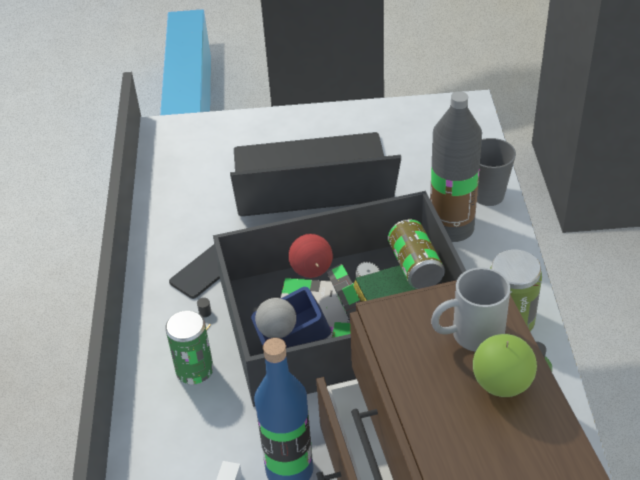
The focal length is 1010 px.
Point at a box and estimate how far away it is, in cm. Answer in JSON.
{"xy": [344, 289], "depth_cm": 168.1}
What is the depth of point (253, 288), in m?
1.87
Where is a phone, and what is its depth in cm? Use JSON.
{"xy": [197, 274], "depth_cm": 190.0}
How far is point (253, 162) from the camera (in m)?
2.12
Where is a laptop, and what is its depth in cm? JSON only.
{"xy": [312, 178], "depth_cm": 188.4}
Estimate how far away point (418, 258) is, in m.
1.73
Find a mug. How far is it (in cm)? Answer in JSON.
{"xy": [476, 317], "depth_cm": 135.2}
